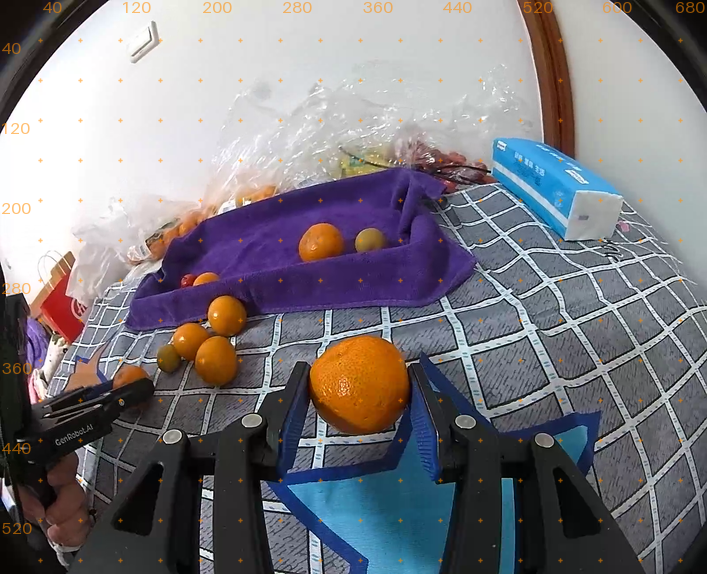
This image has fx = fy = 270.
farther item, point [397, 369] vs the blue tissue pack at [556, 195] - The blue tissue pack at [556, 195]
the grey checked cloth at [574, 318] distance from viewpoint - 14 cm
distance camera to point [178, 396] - 17 cm
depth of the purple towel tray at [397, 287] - 19 cm
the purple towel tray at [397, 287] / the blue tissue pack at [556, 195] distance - 18 cm
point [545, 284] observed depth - 16 cm
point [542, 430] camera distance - 10 cm
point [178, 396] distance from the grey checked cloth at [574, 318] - 29 cm
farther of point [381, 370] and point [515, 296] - Point [515, 296]
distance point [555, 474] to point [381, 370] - 7 cm
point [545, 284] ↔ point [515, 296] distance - 3 cm
